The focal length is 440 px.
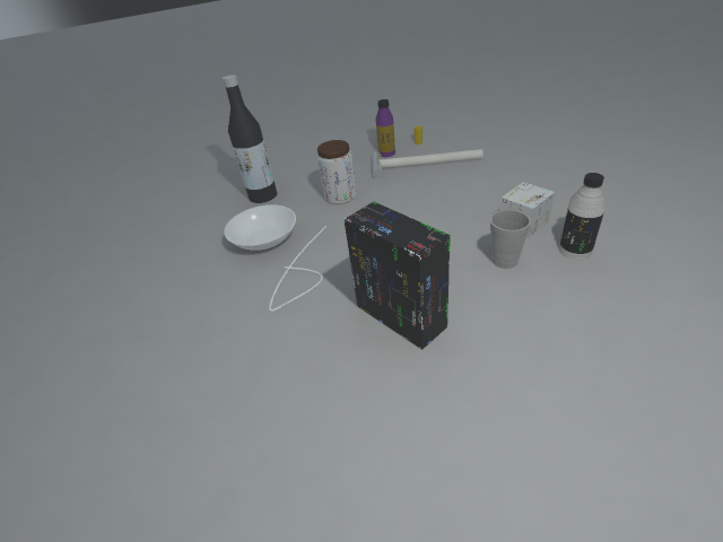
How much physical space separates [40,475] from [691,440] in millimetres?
867

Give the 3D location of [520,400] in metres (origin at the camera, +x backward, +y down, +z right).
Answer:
(-0.615, 0.183, 0.225)

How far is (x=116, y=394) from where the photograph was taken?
0.70 meters

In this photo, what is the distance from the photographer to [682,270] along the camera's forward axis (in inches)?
30.65

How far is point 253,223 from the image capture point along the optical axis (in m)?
1.03

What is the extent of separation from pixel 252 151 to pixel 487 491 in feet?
2.83

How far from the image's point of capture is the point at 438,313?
0.69 m

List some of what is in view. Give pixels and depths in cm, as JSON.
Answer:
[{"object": "bowl", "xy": [260, 227], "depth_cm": 102.8}, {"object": "bottle", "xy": [249, 147], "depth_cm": 103.2}, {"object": "box", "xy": [530, 204], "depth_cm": 86.2}]

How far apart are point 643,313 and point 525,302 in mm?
181

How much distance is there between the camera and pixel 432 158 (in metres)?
1.18

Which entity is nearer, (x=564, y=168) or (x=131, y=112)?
(x=564, y=168)

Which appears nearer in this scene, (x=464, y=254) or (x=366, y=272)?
(x=366, y=272)

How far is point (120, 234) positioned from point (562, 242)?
1017 millimetres

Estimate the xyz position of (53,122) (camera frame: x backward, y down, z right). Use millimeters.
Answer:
(-1851, -632, -1309)

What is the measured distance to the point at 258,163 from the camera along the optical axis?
1.06m

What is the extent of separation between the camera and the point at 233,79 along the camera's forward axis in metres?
0.96

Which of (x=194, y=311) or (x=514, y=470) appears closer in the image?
(x=514, y=470)

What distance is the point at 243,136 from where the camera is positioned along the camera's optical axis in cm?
101.3
